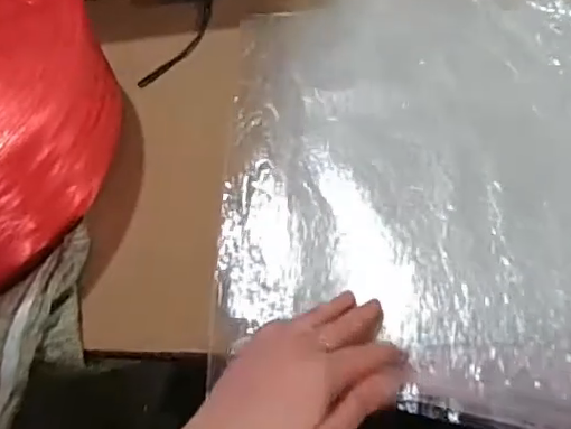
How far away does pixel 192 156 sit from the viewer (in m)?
0.563

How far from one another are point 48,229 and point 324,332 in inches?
9.25

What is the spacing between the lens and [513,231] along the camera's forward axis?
0.518 meters

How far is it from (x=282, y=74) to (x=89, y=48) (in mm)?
177

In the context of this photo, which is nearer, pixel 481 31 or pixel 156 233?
pixel 156 233

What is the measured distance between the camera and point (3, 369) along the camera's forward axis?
484 mm

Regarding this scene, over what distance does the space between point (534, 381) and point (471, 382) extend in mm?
42

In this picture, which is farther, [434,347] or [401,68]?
[401,68]

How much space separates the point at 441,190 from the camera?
1.761ft

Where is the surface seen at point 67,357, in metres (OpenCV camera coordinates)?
(-0.157, 0.099, 0.501)

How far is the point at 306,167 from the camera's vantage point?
550mm

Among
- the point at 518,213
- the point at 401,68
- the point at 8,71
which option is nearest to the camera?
the point at 8,71

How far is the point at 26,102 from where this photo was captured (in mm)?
457

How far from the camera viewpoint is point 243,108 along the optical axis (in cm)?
57.9

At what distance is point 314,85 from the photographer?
0.589 meters

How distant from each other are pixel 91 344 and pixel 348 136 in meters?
0.262

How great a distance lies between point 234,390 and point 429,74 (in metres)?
0.339

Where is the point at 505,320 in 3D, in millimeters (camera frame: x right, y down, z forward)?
(157, 72, 486)

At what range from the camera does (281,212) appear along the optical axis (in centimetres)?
53.2

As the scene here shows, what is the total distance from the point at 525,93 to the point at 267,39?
0.809ft

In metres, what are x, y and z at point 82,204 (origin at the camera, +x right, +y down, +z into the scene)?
(-0.167, -0.011, 0.546)

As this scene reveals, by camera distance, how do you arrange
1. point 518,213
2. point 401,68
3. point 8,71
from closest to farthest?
point 8,71
point 518,213
point 401,68

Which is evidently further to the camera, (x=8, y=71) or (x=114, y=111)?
(x=114, y=111)
